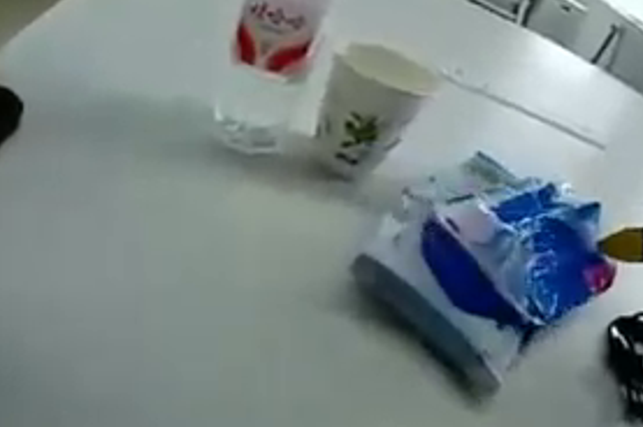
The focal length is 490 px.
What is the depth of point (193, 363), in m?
0.199
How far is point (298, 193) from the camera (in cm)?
30.7
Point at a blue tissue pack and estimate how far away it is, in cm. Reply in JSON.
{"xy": [483, 261], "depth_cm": 28.7}
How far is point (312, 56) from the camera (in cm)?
27.5
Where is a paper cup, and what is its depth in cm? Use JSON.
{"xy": [379, 89], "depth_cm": 28.6}
